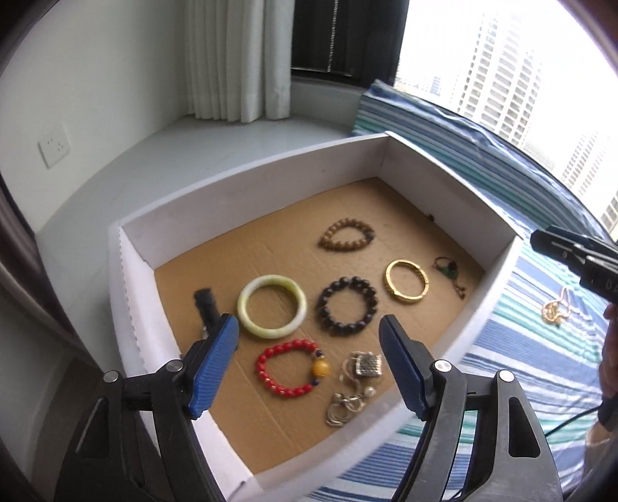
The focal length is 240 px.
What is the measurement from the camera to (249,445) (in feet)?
0.550

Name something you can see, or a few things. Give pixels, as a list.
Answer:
- gold chain [556, 309]

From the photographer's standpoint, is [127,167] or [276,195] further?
[127,167]

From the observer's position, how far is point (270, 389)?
20.6cm

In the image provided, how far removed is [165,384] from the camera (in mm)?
61

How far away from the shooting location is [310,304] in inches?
10.59

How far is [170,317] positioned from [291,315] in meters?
0.144

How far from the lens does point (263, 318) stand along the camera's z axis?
253mm

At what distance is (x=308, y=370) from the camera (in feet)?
0.726

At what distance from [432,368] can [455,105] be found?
32.14 inches

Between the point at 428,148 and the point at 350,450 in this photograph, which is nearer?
the point at 350,450

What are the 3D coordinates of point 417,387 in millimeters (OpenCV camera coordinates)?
(38, 45, 66)

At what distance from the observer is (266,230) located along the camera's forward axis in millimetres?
333

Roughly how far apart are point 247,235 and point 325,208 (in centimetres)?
13.2

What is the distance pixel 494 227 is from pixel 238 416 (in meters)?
0.420

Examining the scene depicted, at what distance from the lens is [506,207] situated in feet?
1.526

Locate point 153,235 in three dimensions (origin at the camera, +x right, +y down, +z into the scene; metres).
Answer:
(-0.187, -0.024, 0.246)

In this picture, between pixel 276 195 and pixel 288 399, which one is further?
pixel 276 195
